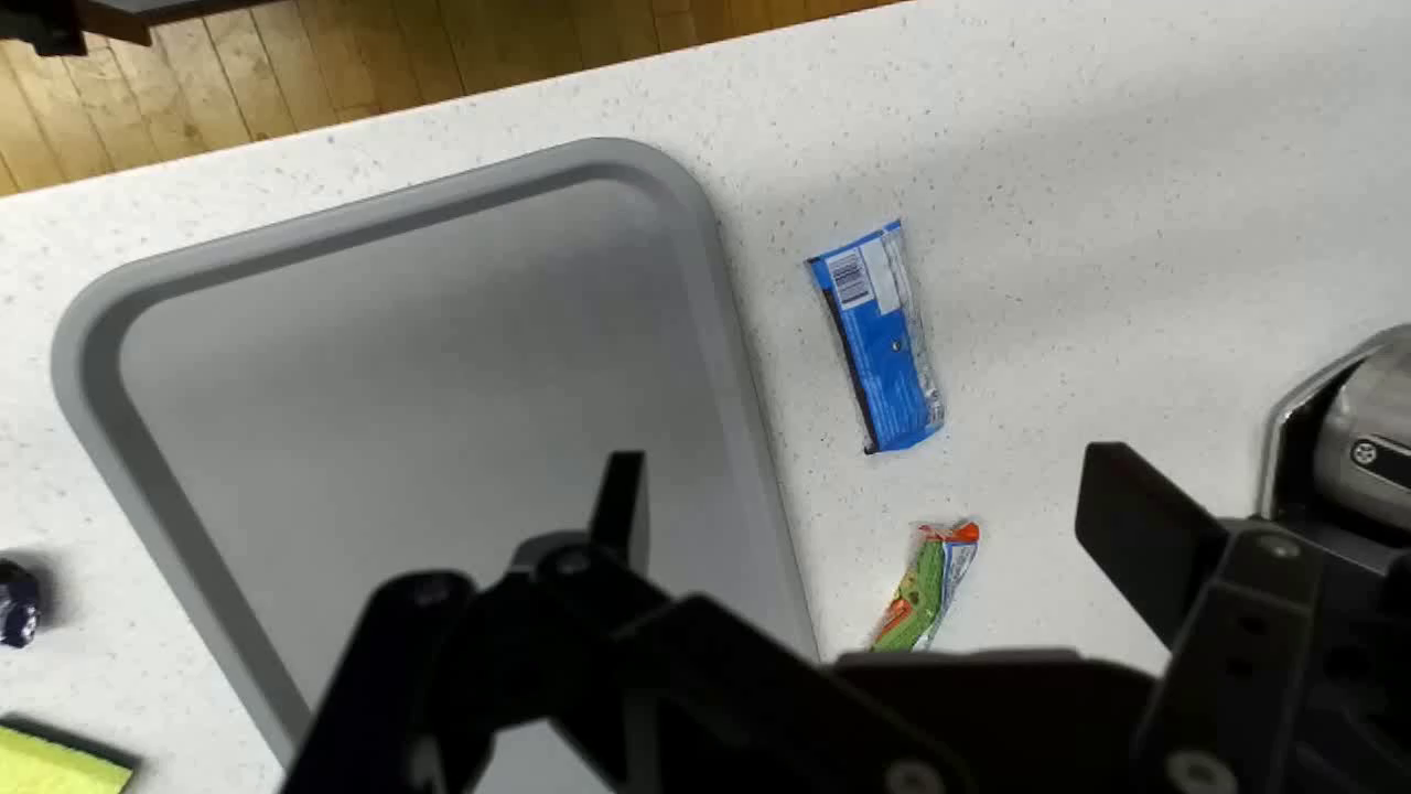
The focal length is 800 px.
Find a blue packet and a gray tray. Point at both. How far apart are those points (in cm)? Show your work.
Blue packet: pixel (860, 271), depth ≈ 43.1 cm
Gray tray: pixel (359, 378), depth ≈ 39.6 cm
Offset across the image ≈ 25.9 cm
Depth offset = 43.1 - 39.6 = 3.5 cm
Distance = √(offset across the image² + depth offset²) = √(25.9² + 3.5²) = 26.1 cm
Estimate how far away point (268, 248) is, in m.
0.352
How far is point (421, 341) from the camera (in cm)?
39.7
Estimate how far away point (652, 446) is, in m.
0.448
